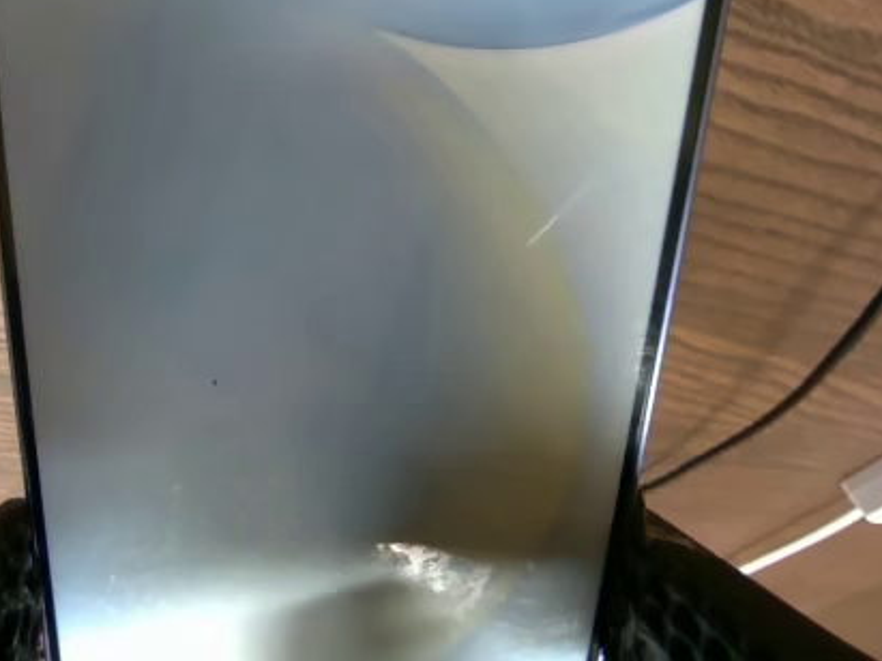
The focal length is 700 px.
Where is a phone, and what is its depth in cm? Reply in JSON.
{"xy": [337, 292], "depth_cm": 7.5}
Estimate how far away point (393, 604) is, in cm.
8.7
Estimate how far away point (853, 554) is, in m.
0.593
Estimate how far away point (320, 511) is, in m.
0.083
